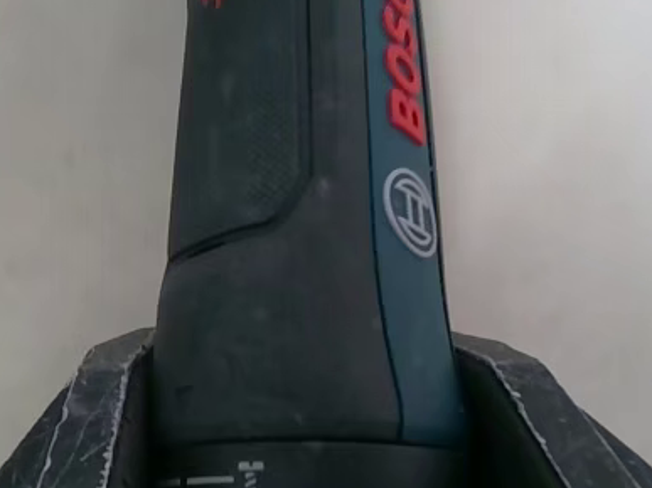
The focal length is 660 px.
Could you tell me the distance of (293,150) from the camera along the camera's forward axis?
3.22 inches

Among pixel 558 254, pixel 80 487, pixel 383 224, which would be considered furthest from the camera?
pixel 558 254

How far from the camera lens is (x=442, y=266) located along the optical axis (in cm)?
8.5

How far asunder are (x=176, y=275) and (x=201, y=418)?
0.019 metres

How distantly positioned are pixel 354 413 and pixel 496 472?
1.8cm

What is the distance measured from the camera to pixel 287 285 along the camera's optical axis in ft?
0.245

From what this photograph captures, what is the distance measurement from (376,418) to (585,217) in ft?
0.225

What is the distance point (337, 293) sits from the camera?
2.93 inches

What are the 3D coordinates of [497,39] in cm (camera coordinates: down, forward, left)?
(-3.8, 13.1, -3.2)

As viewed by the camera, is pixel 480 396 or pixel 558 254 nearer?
pixel 480 396

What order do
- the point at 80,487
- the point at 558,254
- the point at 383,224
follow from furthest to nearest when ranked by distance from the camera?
1. the point at 558,254
2. the point at 383,224
3. the point at 80,487

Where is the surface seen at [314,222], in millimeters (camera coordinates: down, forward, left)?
(-2, 78, 1)

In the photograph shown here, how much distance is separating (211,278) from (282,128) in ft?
0.069

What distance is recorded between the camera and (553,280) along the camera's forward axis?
116 mm

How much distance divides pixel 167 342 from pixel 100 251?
0.042 m

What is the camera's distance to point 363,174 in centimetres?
8.2

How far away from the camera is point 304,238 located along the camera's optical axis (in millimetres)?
77

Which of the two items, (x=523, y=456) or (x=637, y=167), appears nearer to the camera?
(x=523, y=456)

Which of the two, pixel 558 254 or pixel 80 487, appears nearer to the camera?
pixel 80 487

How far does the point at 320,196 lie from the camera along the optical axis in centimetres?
7.9

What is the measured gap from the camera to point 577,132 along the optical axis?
0.127m

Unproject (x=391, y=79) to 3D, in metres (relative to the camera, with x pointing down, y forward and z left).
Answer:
(-0.022, 0.091, -0.009)
